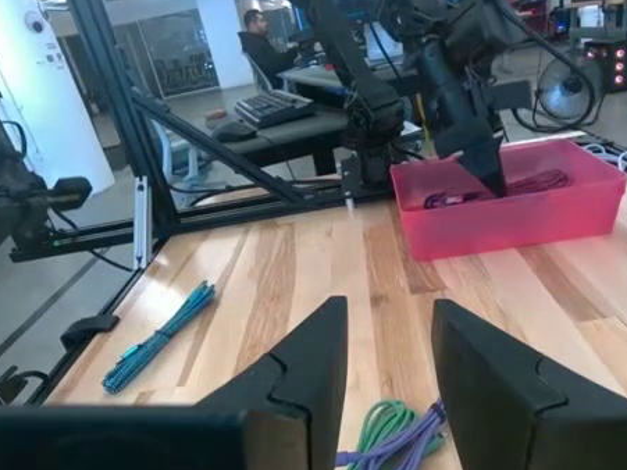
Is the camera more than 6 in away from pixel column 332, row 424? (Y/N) N.
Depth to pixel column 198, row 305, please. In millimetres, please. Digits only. 512
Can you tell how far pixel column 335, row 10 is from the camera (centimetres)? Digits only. 67.5
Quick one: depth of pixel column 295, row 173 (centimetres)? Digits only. 99.1
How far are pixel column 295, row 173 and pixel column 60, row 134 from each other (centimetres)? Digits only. 319.3
